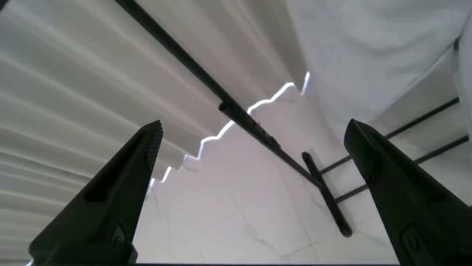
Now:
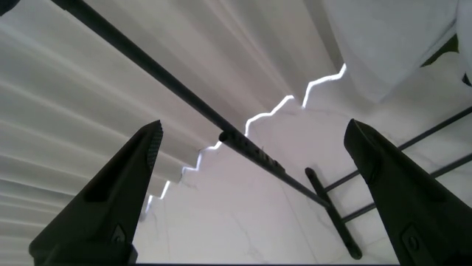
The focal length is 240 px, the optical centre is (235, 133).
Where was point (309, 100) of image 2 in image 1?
[307, 88]
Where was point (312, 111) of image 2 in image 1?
[310, 99]
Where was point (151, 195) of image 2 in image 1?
[153, 178]
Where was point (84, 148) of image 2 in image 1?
[90, 128]
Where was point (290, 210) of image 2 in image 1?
[286, 192]
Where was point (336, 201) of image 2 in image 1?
[330, 183]
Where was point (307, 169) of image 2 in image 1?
[303, 153]
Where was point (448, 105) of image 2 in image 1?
[439, 93]
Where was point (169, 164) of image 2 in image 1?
[171, 151]
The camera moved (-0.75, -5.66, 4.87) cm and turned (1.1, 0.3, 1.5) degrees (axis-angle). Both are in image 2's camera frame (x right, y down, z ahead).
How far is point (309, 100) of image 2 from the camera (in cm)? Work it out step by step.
Match in image 1: (307, 88)
Lens distortion: small
Corrected for the turn = (307, 88) rotated by (-1.1, -0.3, -1.5) degrees = (304, 91)
Disparity in y = 91 - 100 = -9 px, too small to triangulate
Depth ≈ 133.4 cm
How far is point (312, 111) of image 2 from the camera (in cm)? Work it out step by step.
Match in image 1: (310, 99)
Lens distortion: small
Corrected for the turn = (310, 99) rotated by (-1.1, -0.3, -1.5) degrees = (308, 102)
Disparity in y = 102 - 111 = -9 px, too small to triangulate
Depth ≈ 129.6 cm
